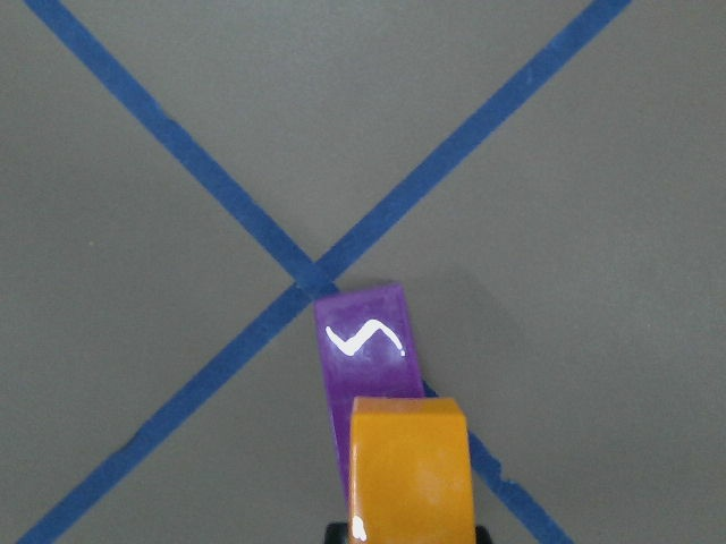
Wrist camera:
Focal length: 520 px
Q: I need to know if the spot at pixel (290, 365) is closer than 5.6 in to the camera. (Y/N)
A: N
Q: I need to know if the spot at pixel (92, 358) is closer than 10 in to the camera. (Y/N)
A: Y
Q: I need to know if the spot at pixel (112, 99) is closer than 17 in to the camera. (Y/N)
A: Y
Q: I need to know if the spot at pixel (65, 439) is closer than 17 in to the camera. (Y/N)
A: Y
Q: I need to know if the spot at pixel (146, 513) is closer than 20 in to the camera. (Y/N)
A: Y
